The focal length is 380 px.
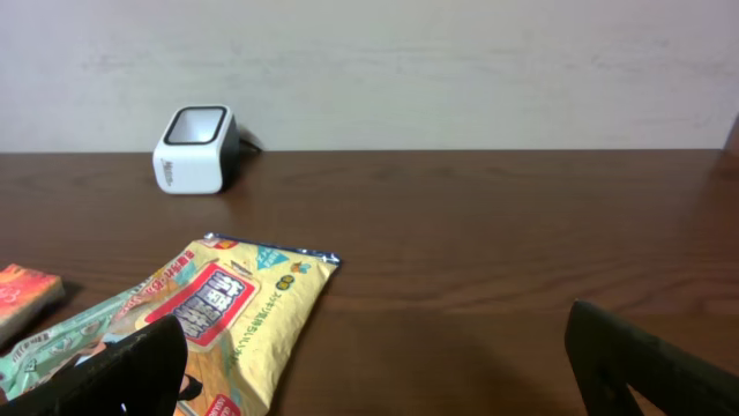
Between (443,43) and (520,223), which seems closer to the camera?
(520,223)

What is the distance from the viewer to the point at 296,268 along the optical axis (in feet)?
1.065

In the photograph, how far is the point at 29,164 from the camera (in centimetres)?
59.0

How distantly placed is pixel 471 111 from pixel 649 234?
0.289m

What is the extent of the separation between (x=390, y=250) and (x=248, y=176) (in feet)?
0.860

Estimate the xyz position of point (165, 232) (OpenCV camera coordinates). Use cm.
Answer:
(-22.7, 3.0, 42.3)

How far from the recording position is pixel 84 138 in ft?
2.014

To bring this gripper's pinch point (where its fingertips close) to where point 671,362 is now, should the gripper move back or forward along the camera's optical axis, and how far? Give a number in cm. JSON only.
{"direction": "back", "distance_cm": 3.0}

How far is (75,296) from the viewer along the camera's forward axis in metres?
0.339

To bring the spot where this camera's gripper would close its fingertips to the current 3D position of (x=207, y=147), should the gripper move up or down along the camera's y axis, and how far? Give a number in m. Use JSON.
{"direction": "up", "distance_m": 0.110}

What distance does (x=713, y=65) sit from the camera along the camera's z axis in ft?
1.770

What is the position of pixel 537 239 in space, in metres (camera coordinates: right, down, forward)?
(0.183, 0.036, 0.398)

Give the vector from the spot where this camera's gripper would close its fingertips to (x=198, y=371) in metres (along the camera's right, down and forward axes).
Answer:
(-0.095, 0.059, 0.116)

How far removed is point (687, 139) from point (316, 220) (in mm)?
608

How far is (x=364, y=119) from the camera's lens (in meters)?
0.590

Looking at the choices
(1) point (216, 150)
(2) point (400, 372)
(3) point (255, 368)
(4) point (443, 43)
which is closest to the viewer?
(3) point (255, 368)

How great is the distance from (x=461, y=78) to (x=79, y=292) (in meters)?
0.532

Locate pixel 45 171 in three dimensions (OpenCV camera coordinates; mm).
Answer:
(-491, -53, 568)

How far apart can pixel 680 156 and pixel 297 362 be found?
2.106 feet

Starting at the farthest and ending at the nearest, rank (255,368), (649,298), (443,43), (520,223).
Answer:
(443,43), (520,223), (649,298), (255,368)

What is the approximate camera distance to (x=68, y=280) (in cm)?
35.8

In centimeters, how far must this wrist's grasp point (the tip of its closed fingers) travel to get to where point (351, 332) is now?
21.4

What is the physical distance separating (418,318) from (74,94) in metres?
0.626

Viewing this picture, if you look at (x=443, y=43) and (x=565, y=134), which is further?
(x=565, y=134)

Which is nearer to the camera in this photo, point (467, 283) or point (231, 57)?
point (467, 283)

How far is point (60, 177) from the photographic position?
548 millimetres

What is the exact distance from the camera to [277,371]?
0.818ft
